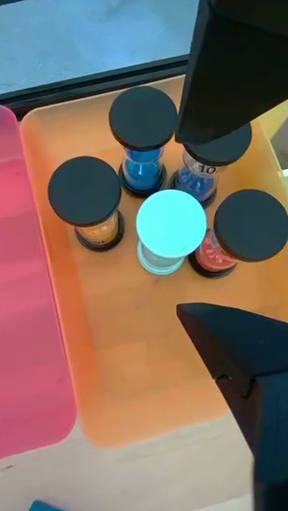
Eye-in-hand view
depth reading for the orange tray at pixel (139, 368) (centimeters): 26.9
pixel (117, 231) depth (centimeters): 27.9
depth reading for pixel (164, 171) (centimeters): 29.6
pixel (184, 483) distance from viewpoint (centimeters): 25.4
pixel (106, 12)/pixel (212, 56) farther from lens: pixel (106, 12)
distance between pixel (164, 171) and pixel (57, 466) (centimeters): 27.7
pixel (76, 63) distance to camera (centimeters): 129.1
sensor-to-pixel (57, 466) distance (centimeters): 25.4
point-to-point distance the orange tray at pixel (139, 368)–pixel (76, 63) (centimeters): 141.8
